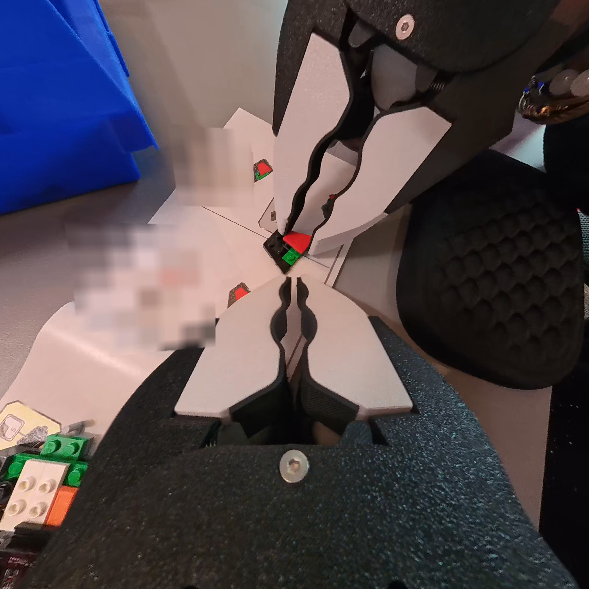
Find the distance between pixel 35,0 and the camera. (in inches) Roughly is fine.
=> 3 inches
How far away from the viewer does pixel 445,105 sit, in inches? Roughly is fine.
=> 4 inches
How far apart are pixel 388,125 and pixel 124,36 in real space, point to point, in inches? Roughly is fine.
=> 10 inches
